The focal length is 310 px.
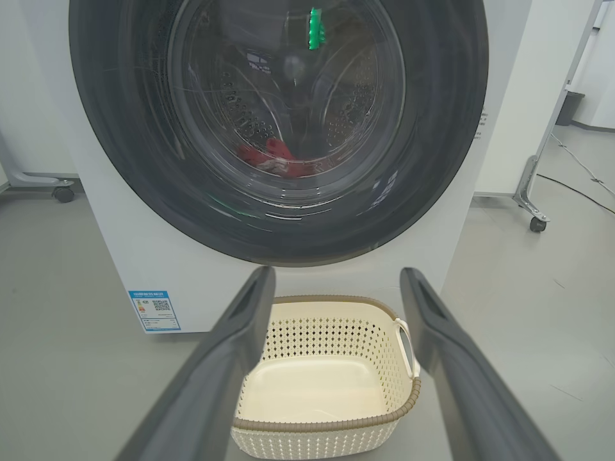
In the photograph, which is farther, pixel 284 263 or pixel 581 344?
pixel 581 344

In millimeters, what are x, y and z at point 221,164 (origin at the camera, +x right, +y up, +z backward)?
(-123, 94, -472)

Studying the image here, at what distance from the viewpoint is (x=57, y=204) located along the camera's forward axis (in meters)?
1.144

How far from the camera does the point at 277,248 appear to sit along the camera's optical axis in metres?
0.474

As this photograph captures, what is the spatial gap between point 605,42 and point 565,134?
75.5 centimetres

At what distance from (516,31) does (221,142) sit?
41.8cm

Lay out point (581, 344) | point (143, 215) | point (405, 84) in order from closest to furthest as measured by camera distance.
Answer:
1. point (405, 84)
2. point (143, 215)
3. point (581, 344)

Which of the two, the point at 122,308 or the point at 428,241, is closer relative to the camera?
the point at 428,241

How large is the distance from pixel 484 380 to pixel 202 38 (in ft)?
1.519

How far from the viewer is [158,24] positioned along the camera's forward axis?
0.371m

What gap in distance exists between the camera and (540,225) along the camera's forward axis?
3.405ft

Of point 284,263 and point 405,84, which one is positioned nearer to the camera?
point 405,84

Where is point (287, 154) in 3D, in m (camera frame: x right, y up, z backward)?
(-0.032, 0.125, -0.533)

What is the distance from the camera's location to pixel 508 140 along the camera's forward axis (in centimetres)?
103.3

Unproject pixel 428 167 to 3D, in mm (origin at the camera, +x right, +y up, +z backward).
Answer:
(164, 85, -410)

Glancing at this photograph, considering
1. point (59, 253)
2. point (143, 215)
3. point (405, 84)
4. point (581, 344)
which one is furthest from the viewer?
point (59, 253)

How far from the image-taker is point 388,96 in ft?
1.360

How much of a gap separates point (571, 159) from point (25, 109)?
2.646 metres

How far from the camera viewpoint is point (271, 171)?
545mm

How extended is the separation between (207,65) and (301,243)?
266 mm

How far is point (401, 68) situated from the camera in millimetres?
393

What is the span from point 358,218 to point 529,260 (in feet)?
2.552

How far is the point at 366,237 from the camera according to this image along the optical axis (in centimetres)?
45.7
